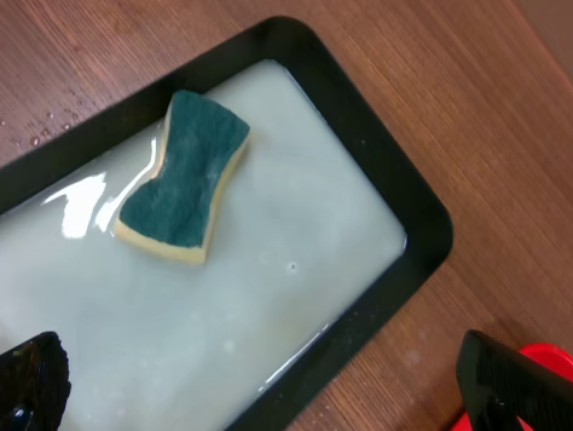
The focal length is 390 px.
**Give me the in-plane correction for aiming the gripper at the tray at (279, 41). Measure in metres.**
right by 0.01, up by 0.06

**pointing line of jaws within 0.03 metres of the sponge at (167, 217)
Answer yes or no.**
No.

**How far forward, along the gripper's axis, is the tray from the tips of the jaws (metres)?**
0.22

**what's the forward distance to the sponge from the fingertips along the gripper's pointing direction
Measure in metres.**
0.12

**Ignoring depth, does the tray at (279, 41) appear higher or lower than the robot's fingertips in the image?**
Higher.

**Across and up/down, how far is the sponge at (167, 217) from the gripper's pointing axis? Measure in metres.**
left by 0.05, down by 0.02

